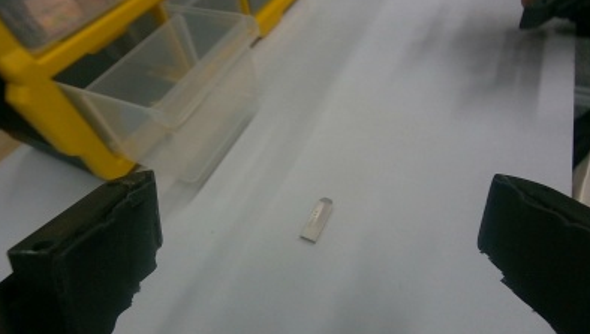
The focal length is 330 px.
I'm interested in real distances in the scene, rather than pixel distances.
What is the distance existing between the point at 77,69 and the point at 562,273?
0.321m

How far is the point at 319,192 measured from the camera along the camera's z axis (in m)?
0.266

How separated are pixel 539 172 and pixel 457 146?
62 millimetres

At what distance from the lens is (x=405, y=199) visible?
253mm

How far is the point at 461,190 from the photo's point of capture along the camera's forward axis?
252 mm

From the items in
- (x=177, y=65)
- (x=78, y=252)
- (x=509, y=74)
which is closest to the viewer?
(x=78, y=252)

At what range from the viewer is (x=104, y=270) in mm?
64

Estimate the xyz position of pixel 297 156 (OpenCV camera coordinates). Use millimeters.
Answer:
(2, -9, 293)

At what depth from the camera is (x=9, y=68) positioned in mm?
195

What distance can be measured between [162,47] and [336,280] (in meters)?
0.231

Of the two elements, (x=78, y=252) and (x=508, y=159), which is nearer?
(x=78, y=252)

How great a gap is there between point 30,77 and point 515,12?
0.494m

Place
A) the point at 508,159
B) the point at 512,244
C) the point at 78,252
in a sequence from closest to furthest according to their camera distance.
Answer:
1. the point at 78,252
2. the point at 512,244
3. the point at 508,159

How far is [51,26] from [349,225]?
0.249 m

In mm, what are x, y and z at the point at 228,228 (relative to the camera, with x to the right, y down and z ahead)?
(-52, 48, 254)

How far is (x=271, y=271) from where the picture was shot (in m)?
0.228

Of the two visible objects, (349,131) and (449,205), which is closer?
(449,205)

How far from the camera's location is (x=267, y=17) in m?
0.421

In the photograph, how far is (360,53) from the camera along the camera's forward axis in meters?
0.383

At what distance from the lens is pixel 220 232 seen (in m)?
0.252

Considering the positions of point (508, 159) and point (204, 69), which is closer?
point (204, 69)

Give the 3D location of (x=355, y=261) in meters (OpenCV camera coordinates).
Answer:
(0.042, 0.066, 0.226)
